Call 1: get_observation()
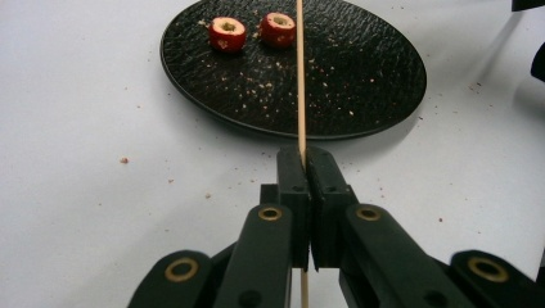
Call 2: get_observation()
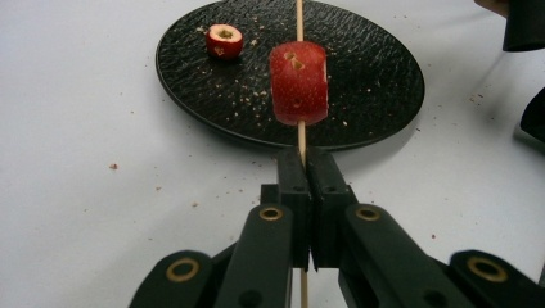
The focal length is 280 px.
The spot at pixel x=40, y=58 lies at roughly 22.5cm from the camera.
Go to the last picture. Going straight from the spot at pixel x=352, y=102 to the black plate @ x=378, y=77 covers 4.1cm.
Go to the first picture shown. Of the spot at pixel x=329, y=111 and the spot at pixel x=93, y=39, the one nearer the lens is the spot at pixel x=329, y=111.
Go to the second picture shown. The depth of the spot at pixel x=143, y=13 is 28.7cm.
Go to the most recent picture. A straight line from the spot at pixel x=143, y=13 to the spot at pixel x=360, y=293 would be 32.4cm long.
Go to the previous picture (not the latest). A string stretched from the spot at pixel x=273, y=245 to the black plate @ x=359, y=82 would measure 19.0cm.
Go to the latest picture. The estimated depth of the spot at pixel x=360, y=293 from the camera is 6.7cm.
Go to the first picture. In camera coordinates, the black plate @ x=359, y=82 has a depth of 22.0cm.
